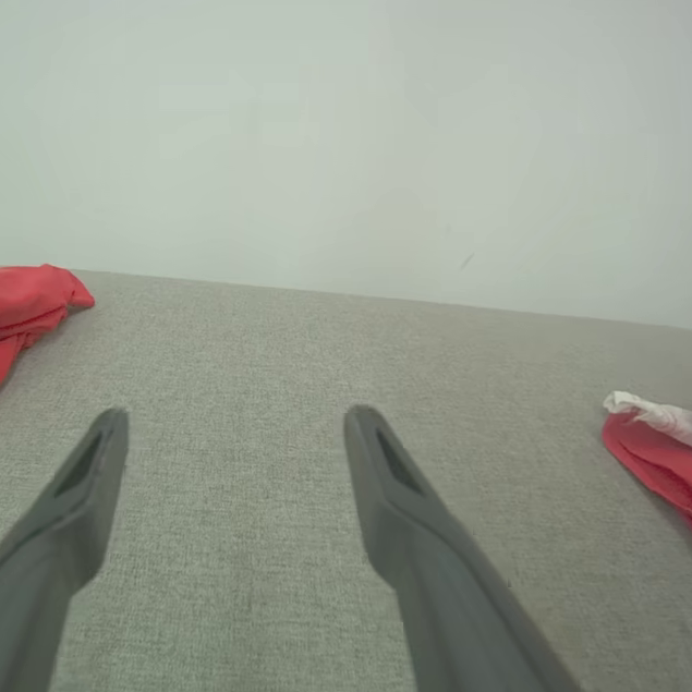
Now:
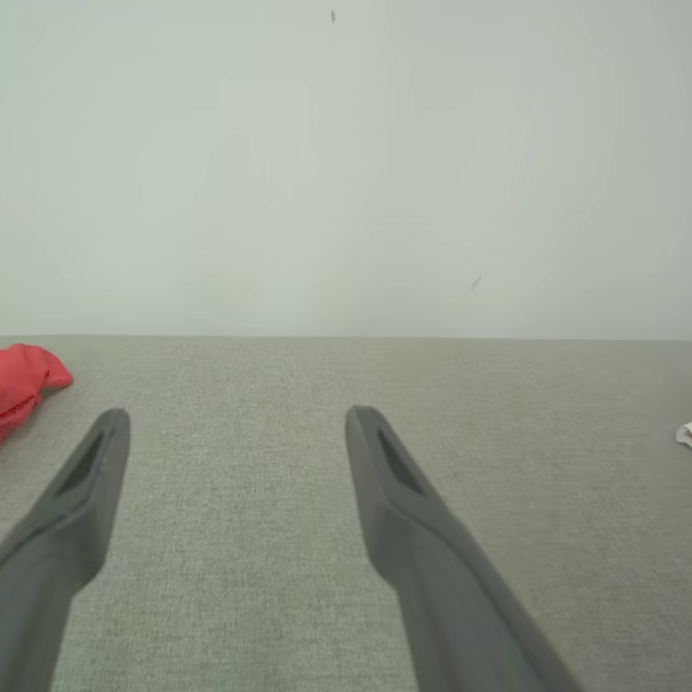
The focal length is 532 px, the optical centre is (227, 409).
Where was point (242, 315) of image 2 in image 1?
[249, 270]
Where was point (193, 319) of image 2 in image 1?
[202, 270]
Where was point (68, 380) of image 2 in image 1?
[90, 302]
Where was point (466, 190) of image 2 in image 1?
[468, 168]
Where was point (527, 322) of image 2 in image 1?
[514, 300]
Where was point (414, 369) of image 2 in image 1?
[401, 320]
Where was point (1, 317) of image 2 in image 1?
[22, 253]
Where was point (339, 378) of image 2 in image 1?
[333, 321]
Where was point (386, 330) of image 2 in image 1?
[382, 296]
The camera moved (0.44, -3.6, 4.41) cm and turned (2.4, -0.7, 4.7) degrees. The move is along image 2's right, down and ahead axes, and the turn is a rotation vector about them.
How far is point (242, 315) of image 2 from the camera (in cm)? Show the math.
Same point in image 1: (249, 270)
Lens distortion: small
Corrected for the turn = (249, 270) rotated by (-2.4, 0.7, -4.7) degrees = (245, 292)
Parallax in y = 292 - 315 = -23 px
Pixels from centre = 292 - 409 = -117 px
Depth = (focal length · move down - pixels from centre · move ahead) / parallax = (532 · (-3.6) - (-117) · 4.41) / (-23) = (-1915.2 - (-515.97)) / (-23) = -1399.23 / (-23) = 60.8 cm
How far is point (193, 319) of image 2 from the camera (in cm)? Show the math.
Same point in image 1: (202, 270)
Lens distortion: small
Corrected for the turn = (202, 270) rotated by (-2.4, 0.7, -4.7) degrees = (198, 296)
Parallax in y = 296 - 319 = -23 px
Pixels from centre = 296 - 409 = -113 px
Depth = (focal length · move down - pixels from centre · move ahead) / parallax = (532 · (-3.6) - (-113) · 4.41) / (-23) = (-1915.2 - (-498.33)) / (-23) = -1416.87 / (-23) = 61.6 cm
